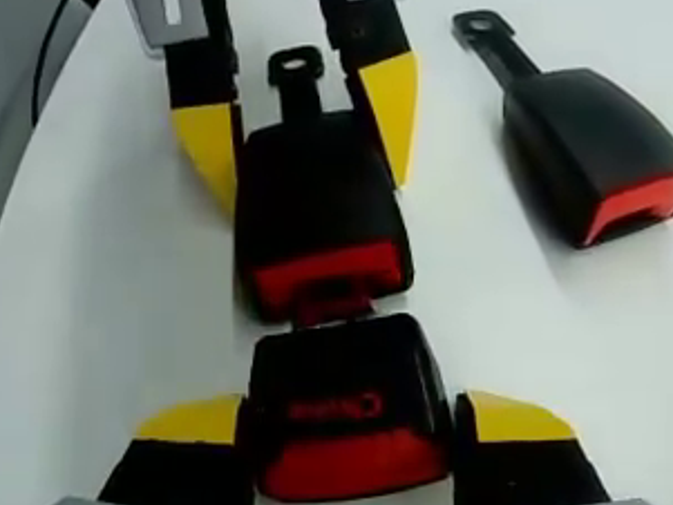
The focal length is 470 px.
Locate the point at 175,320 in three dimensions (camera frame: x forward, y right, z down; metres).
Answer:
(0.156, -0.055, 0.024)

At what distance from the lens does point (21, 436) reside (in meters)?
0.136

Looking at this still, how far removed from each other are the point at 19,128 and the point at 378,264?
30.6 centimetres

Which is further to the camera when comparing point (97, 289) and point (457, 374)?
point (97, 289)

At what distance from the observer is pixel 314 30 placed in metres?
0.244

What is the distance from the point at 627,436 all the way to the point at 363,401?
81 mm

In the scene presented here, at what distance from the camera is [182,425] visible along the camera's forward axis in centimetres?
9.5

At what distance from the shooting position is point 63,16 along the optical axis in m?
0.311

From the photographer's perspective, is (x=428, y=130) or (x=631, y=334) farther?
(x=428, y=130)

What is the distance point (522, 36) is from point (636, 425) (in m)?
0.196

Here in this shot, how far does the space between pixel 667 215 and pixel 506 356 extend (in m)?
0.082

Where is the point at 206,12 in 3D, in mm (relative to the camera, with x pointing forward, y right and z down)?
(137, -43, -79)

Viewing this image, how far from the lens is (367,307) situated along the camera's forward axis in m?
0.134

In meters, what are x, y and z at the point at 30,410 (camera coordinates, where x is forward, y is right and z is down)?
(0.142, -0.112, 0.062)

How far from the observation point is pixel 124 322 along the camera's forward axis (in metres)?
0.158

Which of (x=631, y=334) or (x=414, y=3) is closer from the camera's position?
(x=631, y=334)

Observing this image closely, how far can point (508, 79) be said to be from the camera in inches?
7.58

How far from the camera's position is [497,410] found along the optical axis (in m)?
0.102

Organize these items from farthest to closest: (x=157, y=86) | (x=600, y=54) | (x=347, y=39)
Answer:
(x=157, y=86), (x=600, y=54), (x=347, y=39)

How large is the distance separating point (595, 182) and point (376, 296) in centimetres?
7.6

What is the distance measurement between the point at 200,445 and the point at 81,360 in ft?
0.296

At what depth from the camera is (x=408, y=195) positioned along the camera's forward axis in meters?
0.171

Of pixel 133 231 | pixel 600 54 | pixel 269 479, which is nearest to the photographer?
pixel 269 479
